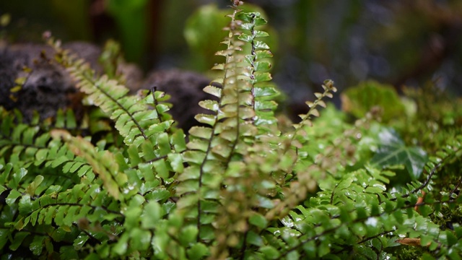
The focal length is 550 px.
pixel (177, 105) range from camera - 22 in.
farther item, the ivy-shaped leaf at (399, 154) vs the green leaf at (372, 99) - The green leaf.
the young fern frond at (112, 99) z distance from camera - 18 in.
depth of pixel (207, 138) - 15 in.
